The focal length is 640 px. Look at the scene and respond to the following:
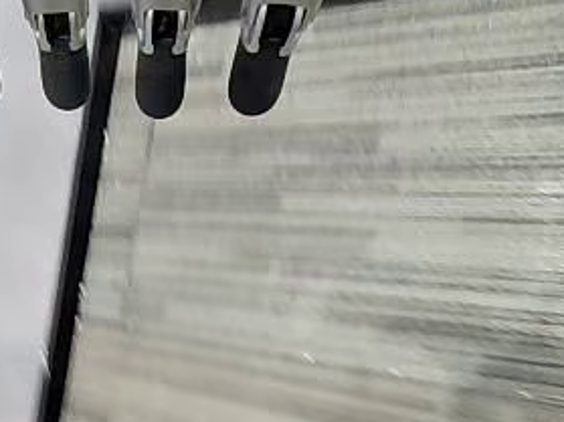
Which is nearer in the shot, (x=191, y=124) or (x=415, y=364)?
(x=415, y=364)

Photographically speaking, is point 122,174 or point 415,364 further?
point 122,174

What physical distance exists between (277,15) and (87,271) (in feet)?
2.32

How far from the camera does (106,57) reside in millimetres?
819

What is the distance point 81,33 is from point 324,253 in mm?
559

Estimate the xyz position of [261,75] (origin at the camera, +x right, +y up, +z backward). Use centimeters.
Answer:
(-0.6, 3.4, -16.6)

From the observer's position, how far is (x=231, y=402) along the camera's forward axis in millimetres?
693

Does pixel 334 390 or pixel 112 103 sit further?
pixel 112 103

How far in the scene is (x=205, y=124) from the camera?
2.601ft

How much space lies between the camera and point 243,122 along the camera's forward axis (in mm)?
773

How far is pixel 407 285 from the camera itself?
0.66m

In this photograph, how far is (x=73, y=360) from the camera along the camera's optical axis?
77.6 centimetres

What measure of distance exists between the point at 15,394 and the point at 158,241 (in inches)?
9.95

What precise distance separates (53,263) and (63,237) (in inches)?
1.43

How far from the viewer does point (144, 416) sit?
2.376 feet

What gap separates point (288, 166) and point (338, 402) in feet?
0.84

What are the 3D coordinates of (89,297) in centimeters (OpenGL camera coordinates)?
(-24.3, -11.2, -79.3)

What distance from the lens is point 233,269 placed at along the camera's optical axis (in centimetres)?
73.1

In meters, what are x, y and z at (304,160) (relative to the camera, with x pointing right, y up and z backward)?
(0.021, 0.055, -0.733)

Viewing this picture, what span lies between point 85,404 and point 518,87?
57.5cm

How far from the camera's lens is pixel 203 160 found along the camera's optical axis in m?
0.78
